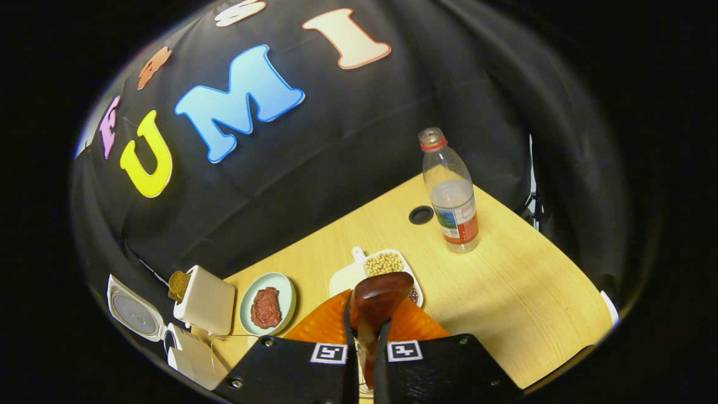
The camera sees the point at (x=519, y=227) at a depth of 25.3cm.
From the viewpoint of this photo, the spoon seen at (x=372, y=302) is 7.8cm away.
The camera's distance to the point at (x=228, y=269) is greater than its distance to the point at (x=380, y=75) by 20.6cm.
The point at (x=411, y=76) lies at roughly 43.6cm from the camera.
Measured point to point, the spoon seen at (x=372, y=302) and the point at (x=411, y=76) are 58.9cm apart.
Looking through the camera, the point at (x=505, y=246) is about 24.3cm away.
